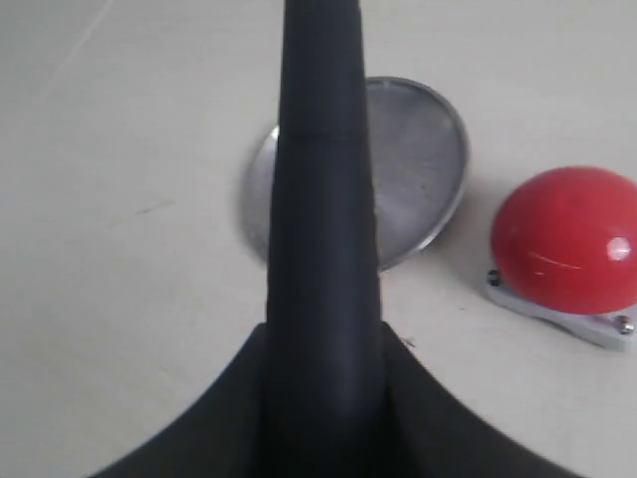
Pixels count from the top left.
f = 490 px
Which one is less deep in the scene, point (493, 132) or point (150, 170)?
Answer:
Point (493, 132).
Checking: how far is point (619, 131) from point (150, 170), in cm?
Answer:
45.8 centimetres.
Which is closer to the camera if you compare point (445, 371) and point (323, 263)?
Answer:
Point (323, 263).
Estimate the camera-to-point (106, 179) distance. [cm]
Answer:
59.2 centimetres.
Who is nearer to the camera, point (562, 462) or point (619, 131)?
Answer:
Point (562, 462).
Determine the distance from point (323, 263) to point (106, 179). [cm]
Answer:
56.9 centimetres.
